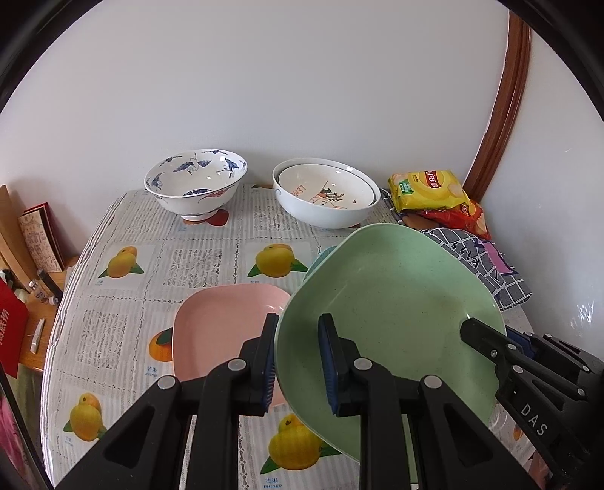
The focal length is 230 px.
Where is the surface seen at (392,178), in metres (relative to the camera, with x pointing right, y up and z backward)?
(0.219, 0.197, -0.483)

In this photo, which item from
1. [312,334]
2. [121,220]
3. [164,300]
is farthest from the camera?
[121,220]

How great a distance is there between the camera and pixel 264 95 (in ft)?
1.185

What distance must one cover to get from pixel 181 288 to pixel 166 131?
1.094 ft

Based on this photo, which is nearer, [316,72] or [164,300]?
[164,300]

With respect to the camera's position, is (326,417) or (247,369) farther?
(326,417)

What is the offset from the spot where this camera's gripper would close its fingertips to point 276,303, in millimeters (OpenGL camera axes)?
(-26, -13, -139)

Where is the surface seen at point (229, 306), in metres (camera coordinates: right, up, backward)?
(-0.081, -0.052, -0.262)

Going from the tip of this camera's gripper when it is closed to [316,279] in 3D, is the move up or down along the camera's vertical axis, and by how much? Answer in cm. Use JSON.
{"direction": "up", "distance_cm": 2.6}

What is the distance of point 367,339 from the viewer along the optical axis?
131 mm

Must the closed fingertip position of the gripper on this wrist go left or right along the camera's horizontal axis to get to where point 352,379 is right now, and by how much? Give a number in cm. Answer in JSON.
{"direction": "right", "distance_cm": 2.0}

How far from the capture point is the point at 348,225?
1.236ft

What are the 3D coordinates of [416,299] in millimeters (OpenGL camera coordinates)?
(84, -26, -149)

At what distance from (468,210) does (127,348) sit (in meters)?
0.700

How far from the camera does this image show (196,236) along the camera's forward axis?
349 mm

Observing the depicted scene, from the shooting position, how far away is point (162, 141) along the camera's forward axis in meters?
0.375

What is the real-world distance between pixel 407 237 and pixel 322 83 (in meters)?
0.395

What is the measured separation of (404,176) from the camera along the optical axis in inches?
18.09

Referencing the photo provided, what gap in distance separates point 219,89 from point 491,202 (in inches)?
31.02

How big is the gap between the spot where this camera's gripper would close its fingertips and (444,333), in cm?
10.6

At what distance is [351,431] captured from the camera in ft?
0.310

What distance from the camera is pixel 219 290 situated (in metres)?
0.260

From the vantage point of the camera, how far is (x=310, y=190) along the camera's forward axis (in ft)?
1.514

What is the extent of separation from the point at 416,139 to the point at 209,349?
2.012 feet

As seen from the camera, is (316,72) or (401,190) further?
(401,190)

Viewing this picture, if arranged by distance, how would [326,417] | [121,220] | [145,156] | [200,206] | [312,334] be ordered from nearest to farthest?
[326,417]
[312,334]
[200,206]
[121,220]
[145,156]

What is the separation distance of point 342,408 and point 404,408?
0.023m
